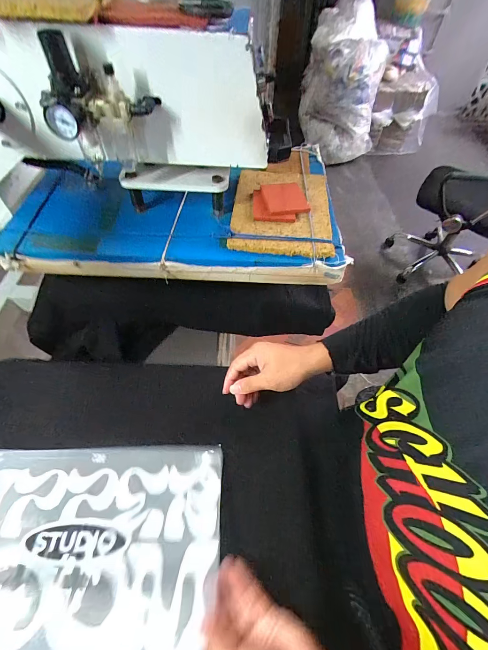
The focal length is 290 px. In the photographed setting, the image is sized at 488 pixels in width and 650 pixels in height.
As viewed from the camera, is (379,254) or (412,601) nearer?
(412,601)

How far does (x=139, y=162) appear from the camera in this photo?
48.8 cm

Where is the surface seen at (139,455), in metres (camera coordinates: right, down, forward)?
(-0.149, 0.186, 0.420)

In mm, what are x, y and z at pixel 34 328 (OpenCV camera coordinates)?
(-454, 9, 640)

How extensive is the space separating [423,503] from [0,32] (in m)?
0.670

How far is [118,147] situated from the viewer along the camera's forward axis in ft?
1.460

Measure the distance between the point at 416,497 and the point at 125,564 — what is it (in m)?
0.335

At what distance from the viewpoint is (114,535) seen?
366 millimetres

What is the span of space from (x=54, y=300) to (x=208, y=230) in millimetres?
367

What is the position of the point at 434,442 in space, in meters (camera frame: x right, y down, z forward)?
(0.143, 0.089, 0.221)

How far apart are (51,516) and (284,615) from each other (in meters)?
0.301

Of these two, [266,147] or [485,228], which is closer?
[266,147]

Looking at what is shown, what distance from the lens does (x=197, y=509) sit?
378 millimetres

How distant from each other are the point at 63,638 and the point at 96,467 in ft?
0.552

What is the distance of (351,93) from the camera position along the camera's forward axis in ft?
7.145

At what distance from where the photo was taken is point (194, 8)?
354 mm

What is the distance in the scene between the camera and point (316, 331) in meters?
0.685

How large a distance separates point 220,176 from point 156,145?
0.114m

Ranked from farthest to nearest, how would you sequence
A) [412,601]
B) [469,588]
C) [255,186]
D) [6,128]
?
[255,186] > [6,128] > [412,601] > [469,588]

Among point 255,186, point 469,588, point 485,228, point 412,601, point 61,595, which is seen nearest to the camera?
point 469,588

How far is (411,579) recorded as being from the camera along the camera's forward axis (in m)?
0.214

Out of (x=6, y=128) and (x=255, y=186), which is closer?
(x=6, y=128)

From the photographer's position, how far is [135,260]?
0.501m
